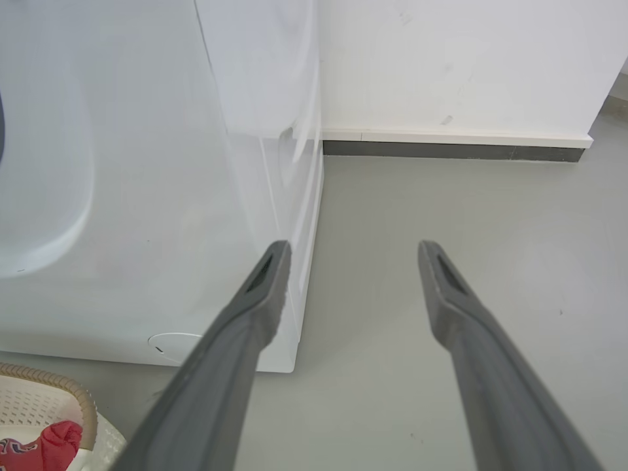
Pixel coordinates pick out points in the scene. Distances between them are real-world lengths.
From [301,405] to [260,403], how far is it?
5.7 centimetres

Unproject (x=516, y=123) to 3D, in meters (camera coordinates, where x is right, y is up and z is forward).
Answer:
(0.490, 0.274, 0.728)

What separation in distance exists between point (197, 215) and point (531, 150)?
854mm

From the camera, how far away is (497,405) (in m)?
0.059

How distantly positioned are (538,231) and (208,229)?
0.663 m

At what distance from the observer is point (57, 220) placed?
0.284 meters

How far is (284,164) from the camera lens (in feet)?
1.111

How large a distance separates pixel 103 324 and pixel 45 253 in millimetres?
115

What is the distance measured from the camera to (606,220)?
2.071ft

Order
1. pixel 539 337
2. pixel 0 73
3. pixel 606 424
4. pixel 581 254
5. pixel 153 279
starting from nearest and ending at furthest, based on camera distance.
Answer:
pixel 0 73 < pixel 153 279 < pixel 606 424 < pixel 539 337 < pixel 581 254

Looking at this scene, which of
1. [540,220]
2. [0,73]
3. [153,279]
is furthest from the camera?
[540,220]

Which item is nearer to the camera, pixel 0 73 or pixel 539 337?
pixel 0 73

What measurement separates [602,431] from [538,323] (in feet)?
0.536

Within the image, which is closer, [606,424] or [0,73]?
[0,73]

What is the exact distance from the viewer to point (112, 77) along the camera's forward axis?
0.553 ft

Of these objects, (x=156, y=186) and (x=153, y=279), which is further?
(x=153, y=279)

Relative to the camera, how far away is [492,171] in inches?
30.36

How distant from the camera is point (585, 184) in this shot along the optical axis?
714 mm

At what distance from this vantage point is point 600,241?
0.593 m

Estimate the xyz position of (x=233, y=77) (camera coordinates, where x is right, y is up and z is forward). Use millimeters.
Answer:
(-47, 92, 191)

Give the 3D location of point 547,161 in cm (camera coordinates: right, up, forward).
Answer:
(61.5, 19.7, 78.3)

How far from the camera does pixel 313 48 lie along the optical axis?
1.829 ft

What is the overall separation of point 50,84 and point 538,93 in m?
0.851
